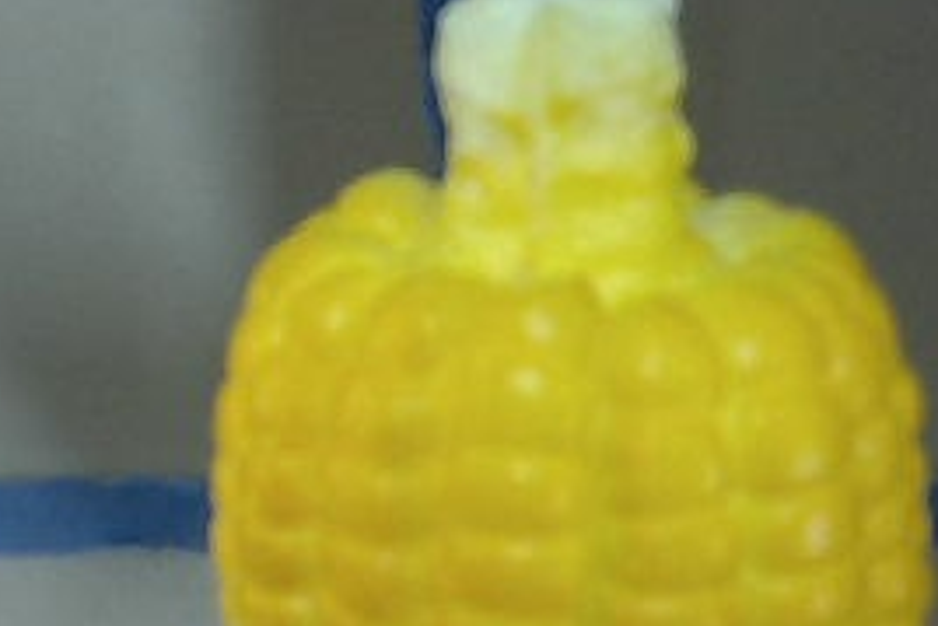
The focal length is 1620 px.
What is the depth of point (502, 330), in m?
0.100
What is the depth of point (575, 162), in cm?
10.4
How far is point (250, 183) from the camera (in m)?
0.176
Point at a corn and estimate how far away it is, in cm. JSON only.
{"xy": [575, 480], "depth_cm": 9.8}
